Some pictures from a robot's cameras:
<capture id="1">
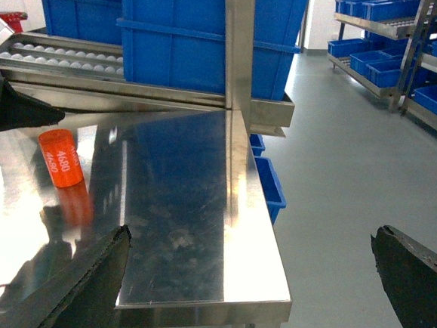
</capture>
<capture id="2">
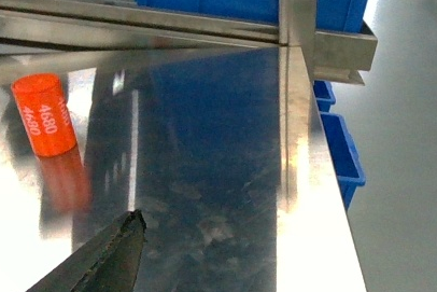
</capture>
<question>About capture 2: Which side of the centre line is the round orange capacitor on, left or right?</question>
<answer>left</answer>
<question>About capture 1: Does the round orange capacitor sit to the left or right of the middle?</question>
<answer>left</answer>
